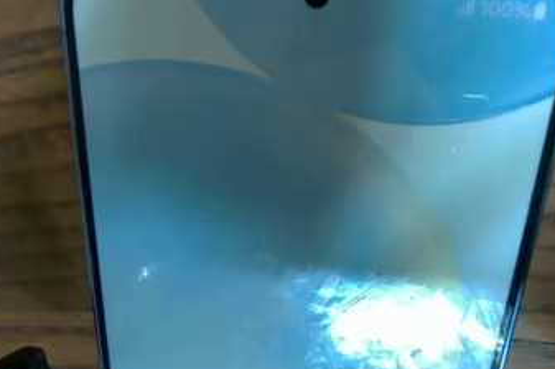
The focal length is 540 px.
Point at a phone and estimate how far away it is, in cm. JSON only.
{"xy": [321, 96], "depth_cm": 7.9}
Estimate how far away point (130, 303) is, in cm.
9.6
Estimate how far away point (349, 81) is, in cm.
7.8
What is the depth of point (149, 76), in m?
0.080
